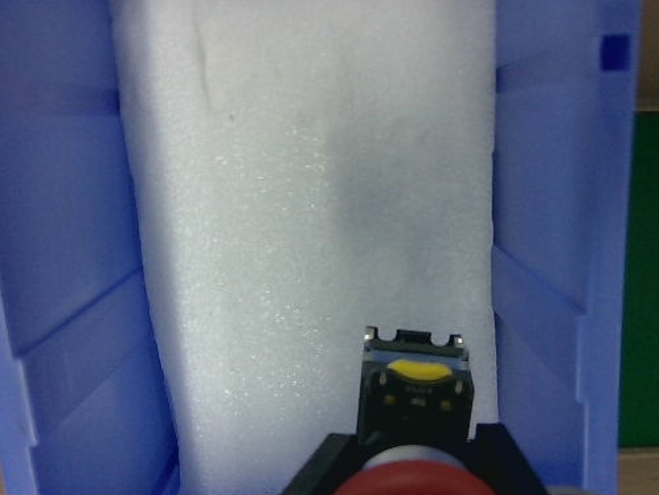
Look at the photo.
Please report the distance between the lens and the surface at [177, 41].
27.1 cm or so.

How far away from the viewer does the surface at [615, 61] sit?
The depth is 18.6 cm.

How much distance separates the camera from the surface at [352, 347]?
Around 29.6 cm.

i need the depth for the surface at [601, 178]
Looks like 19.3 cm.

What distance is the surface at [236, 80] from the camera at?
The surface at [236, 80] sits about 27.2 cm away.

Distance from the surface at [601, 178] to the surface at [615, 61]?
It comes to 3.6 cm.

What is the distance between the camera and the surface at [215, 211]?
About 28.4 cm from the camera.

